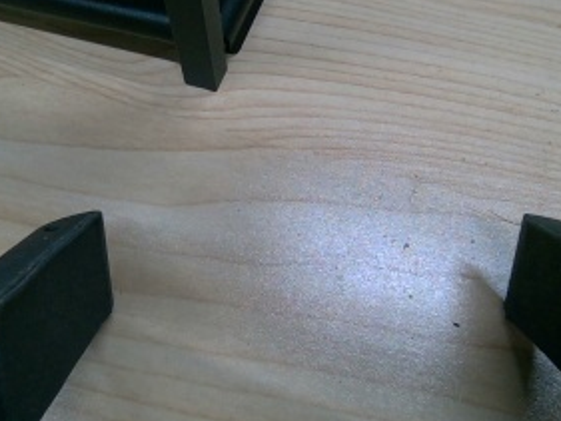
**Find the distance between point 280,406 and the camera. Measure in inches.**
4.6 in

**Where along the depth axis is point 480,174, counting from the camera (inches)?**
5.6 in

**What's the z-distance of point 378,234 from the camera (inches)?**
5.3 in

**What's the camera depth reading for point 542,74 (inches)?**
6.2 in

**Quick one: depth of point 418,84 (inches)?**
6.1 in

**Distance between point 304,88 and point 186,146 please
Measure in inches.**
1.8 in

